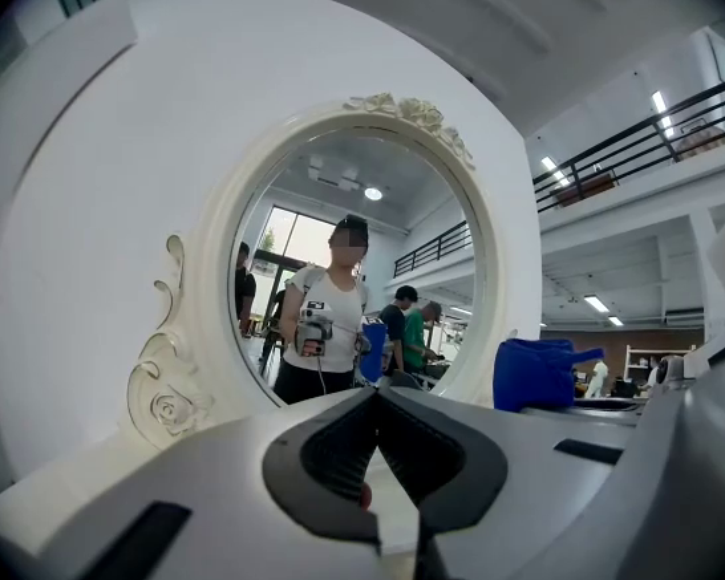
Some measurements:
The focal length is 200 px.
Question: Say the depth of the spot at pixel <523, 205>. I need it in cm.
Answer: Maybe 48.4 centimeters.

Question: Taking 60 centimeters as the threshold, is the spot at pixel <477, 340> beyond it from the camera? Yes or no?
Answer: no

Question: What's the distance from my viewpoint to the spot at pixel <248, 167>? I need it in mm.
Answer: I'd estimate 240 millimeters.

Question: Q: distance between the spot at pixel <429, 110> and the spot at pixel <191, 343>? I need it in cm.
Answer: It's about 57.3 centimeters.

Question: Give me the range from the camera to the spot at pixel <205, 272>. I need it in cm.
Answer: About 21.6 centimeters from the camera.

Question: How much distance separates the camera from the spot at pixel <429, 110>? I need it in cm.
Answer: Maybe 32.1 centimeters.

